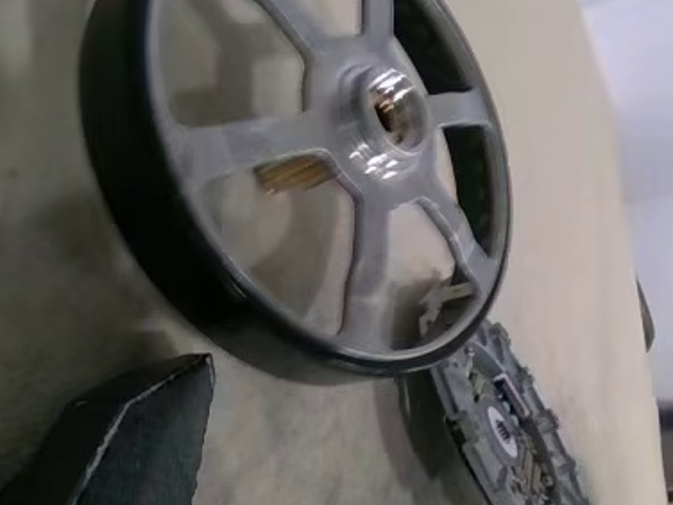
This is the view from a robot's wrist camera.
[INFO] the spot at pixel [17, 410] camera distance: 8 centimeters
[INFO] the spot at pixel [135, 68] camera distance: 9 centimeters
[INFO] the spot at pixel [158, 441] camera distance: 8 centimeters
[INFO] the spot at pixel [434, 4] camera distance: 14 centimeters
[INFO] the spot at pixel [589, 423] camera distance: 37 centimeters
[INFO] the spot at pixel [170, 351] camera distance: 10 centimeters
